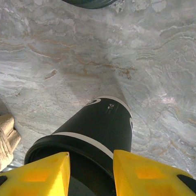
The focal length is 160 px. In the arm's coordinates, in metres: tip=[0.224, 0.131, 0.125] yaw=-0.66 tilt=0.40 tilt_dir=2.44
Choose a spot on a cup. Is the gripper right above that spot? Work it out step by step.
Cup: pixel (97, 126)
Spot straight below the gripper: (127, 91)
Gap right in the picture: about -0.011 m
Gap up in the picture: about -0.006 m
Picture right, in the arm's axes = (cos(yaw), sin(yaw)) = (cos(-0.66), sin(-0.66)) = (0.790, -0.613)
Picture up, in the arm's axes = (-sin(yaw), cos(yaw)) = (0.613, 0.790)
Move = gap right * picture right + gap up * picture up = -0.011 * (0.790, -0.613) + (-0.006) * (0.613, 0.790) = (-0.012, 0.002) m
New position = tip + move = (0.224, 0.131) + (-0.012, 0.002) = (0.212, 0.133) m
Distance to move = sqrt((-0.012)^2 + 0.002^2) = 0.012 m
Lined up (within 0.02 m)? 0.012 < 0.02, so yes
